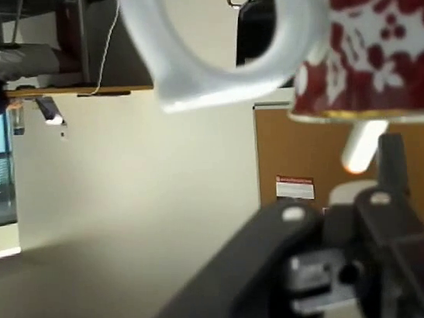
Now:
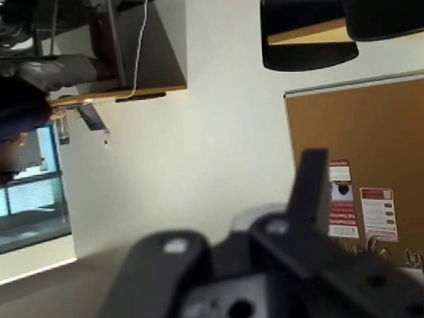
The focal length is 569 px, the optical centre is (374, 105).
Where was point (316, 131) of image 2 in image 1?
[284, 146]
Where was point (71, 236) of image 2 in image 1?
[16, 225]
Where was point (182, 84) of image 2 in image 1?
[148, 84]
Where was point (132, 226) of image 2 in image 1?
[83, 223]
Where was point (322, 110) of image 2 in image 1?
[291, 126]
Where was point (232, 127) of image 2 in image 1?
[197, 133]
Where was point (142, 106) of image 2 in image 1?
[104, 102]
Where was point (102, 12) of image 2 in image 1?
[71, 2]
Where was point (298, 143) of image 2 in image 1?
[264, 156]
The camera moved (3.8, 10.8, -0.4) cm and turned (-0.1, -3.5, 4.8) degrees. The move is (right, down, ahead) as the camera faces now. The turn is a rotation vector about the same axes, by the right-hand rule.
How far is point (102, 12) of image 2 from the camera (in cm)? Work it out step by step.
Match in image 1: (71, 2)
Lens distortion: small
With the camera's turn undone = (71, 2) rotated by (0.1, 3.5, -4.8) degrees = (107, 28)
Shift in y = 28 - 12 = 16 px
Pixels from centre = 28 - 105 = -77 px
Depth = (focal length · move down - pixels from centre · move ahead) / shift = (569 · 10.8 - (-77) · (-0.4)) / 16 = (6145.2 - 30.8) / 16 = 6114.4 / 16 = 382.1 cm
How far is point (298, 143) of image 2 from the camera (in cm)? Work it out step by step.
Match in image 1: (264, 156)
Lens distortion: small
With the camera's turn undone = (264, 156) rotated by (0.1, 3.5, -4.8) degrees = (304, 162)
Shift in y = 162 - 143 = 19 px
Pixels from centre = 162 - 105 = 57 px
Depth = (focal length · move down - pixels from centre · move ahead) / shift = (569 · 10.8 - 57 · (-0.4)) / 19 = (6145.2 - (-22.8)) / 19 = 6168 / 19 = 324.6 cm
